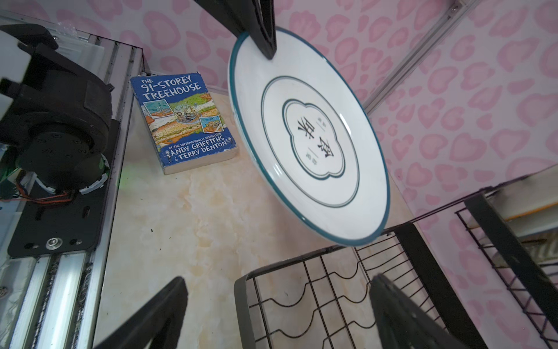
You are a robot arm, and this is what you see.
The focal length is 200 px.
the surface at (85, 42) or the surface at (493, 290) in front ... surface at (85, 42)
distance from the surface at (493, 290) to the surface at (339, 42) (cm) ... 69.3
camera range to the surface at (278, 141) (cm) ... 15.7
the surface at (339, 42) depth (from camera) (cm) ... 54.3
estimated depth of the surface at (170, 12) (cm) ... 40.9
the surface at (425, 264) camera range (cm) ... 41.7
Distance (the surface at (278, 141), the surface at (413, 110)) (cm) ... 66.6
